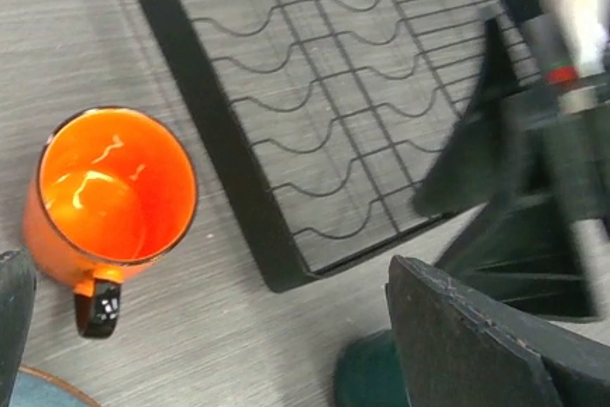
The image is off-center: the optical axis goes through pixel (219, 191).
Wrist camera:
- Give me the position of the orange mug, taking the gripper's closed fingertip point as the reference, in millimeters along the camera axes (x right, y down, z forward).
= (-65, -19, 242)
